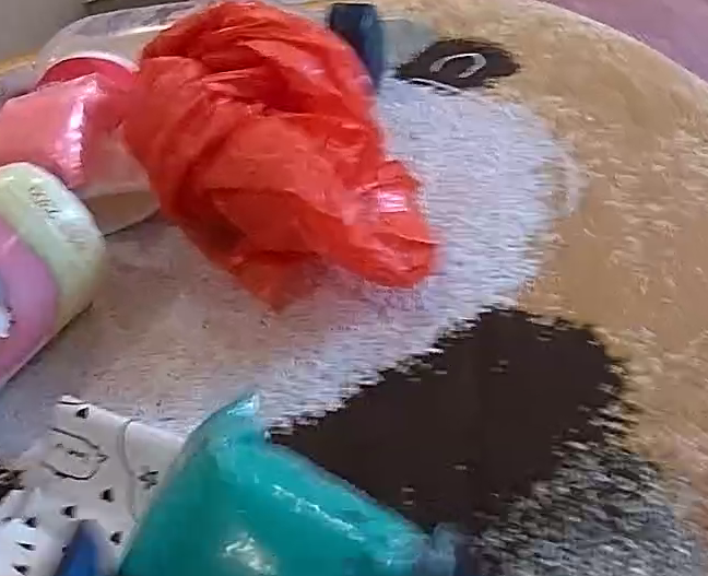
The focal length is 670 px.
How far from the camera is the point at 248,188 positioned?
0.172 metres

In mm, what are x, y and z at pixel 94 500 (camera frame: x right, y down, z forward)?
(-58, 47, 138)

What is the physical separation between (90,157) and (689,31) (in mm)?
985

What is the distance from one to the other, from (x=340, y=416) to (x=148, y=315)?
0.234 feet

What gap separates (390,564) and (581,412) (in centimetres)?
7.3

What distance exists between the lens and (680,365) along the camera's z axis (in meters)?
0.154

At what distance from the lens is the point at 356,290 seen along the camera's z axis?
188 mm

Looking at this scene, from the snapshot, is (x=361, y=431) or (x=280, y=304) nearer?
(x=361, y=431)

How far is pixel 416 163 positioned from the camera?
0.233 metres

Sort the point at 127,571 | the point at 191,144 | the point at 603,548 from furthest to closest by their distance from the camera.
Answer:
1. the point at 191,144
2. the point at 603,548
3. the point at 127,571

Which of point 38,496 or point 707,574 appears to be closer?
point 707,574

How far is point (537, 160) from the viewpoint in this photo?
226 millimetres

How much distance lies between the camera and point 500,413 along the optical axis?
0.494ft

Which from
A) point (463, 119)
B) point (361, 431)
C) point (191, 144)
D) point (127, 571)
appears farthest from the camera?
point (463, 119)

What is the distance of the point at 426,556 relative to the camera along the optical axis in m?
0.095

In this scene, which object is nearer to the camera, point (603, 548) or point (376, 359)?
point (603, 548)

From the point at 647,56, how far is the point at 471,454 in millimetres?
234

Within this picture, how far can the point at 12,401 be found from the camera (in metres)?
0.172

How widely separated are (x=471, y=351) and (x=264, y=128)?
80mm

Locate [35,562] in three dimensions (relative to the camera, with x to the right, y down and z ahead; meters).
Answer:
(-0.065, 0.056, 0.120)

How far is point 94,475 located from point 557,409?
4.26 inches

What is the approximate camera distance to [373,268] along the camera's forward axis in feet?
0.545

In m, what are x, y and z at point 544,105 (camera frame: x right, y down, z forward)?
(0.076, -0.073, 0.255)
